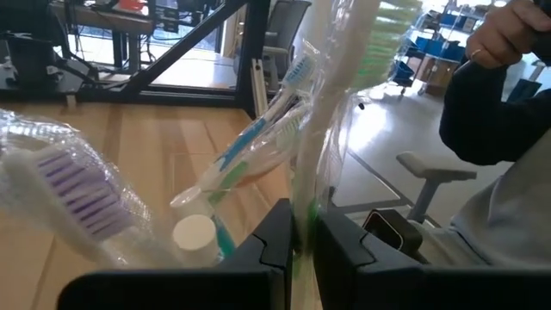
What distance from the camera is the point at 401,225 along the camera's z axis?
26.2 cm

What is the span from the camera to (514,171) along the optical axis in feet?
1.912

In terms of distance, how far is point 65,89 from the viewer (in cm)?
45.5

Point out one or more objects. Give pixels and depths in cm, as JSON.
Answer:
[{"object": "person", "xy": [500, 120], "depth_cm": 53.4}]

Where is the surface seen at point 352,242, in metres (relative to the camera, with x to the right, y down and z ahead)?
(0.019, 0.021, 0.069)

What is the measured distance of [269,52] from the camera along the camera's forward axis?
2223mm

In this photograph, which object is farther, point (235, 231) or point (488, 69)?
point (488, 69)

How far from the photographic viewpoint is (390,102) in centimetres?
442.2

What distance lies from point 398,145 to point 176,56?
2813 millimetres

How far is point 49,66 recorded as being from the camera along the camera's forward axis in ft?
1.481

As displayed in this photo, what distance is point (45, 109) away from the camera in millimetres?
426

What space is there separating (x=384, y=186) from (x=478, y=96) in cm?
176.8

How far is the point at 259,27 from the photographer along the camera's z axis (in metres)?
0.527

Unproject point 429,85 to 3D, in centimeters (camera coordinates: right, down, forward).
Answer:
(270.5, -128.0, 492.6)

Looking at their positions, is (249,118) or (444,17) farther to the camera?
(444,17)

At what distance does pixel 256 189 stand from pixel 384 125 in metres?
3.387

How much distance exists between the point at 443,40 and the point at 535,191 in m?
5.176

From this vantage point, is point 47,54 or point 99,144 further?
point 47,54
